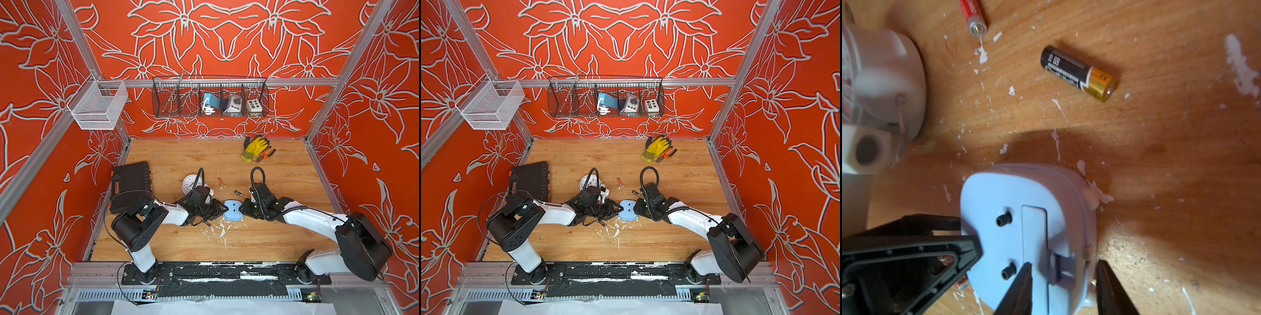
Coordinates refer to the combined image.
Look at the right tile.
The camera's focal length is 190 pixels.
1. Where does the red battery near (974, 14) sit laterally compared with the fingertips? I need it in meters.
left by 0.073 meters
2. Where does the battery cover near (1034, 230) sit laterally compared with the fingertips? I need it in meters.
left by 0.018 meters
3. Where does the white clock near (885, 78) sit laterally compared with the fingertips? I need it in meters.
left by 0.158 meters
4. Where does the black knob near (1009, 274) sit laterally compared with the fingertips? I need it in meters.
left by 0.033 meters
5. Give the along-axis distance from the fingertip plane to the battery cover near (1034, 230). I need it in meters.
0.013 meters
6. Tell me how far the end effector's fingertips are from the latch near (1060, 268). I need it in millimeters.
5 millimeters
